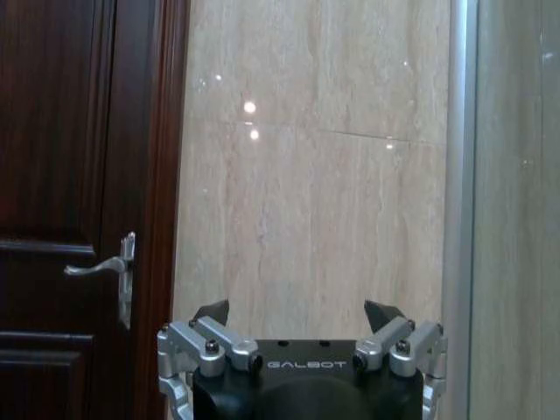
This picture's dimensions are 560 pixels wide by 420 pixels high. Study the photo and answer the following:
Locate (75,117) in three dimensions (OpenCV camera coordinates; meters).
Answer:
(-0.432, -0.146, 0.584)

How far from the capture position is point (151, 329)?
1.544 feet

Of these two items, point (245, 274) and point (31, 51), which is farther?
point (31, 51)

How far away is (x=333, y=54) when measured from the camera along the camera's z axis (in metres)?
0.53

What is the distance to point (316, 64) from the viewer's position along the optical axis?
0.53 meters

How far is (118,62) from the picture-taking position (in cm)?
59.3

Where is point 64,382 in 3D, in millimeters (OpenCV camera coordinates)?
(-445, 262, 568)

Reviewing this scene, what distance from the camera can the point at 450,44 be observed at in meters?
0.55

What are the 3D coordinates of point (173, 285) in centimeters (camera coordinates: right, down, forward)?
(-18.9, 9.6, 48.5)

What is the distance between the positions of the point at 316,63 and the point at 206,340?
0.48m

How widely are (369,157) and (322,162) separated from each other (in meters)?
0.09

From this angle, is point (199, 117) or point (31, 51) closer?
point (199, 117)

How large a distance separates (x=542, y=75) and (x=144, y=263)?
768mm

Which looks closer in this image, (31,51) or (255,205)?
(255,205)

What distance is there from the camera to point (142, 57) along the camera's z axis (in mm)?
596

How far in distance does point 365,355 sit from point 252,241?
15.56 inches

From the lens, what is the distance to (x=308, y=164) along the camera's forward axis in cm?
52.0

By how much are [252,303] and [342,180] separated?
23.4 cm

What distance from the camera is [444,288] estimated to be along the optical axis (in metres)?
0.53

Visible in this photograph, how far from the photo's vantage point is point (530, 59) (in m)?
0.53

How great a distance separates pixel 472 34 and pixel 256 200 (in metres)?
0.47
